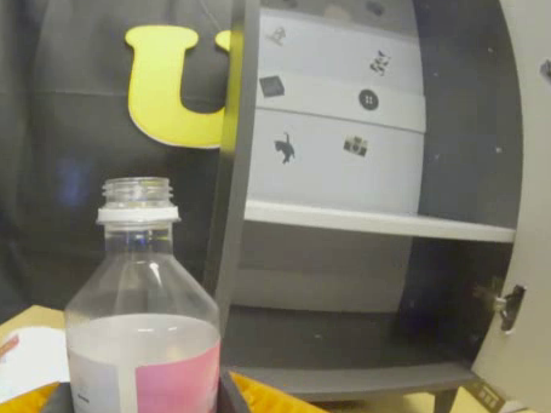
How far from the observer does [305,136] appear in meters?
0.682

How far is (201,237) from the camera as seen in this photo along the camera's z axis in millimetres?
823

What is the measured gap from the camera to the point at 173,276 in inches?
4.82

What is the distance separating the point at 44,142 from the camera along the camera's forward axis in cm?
75.1

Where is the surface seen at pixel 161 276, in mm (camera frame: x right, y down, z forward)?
(-36, 26, 119)

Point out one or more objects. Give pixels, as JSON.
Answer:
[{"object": "dark cabinet", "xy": [342, 231]}]

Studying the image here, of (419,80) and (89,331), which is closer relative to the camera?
(89,331)

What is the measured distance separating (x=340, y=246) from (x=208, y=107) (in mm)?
445

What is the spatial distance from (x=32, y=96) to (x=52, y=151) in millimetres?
173

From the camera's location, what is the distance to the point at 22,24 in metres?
0.732

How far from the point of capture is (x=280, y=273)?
2.177ft

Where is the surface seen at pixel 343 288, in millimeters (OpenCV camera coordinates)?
(131, 167, 690)

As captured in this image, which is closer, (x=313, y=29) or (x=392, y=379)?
(x=392, y=379)

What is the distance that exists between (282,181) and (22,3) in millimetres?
866

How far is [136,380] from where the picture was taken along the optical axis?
0.340 ft

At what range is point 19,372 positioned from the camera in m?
0.356

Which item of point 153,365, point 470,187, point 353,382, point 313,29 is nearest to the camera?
point 153,365
